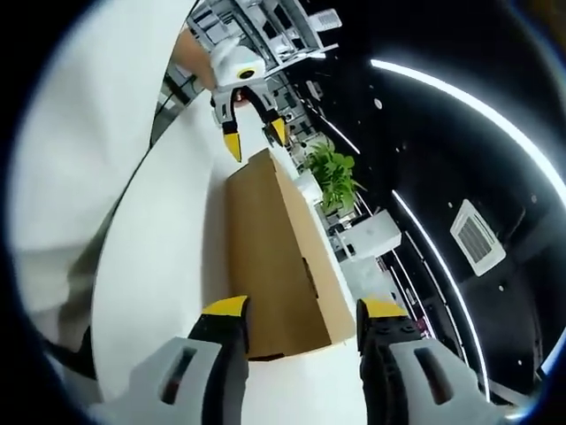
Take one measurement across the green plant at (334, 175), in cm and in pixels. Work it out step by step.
Physical size ~ 35.2 cm
Edge pixels: (322, 143), (348, 208)
Size in pixels = sqrt((348 - 322)**2 + (208 - 143)**2) = 70 px
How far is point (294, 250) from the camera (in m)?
0.176
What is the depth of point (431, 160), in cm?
229.1
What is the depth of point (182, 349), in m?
0.048
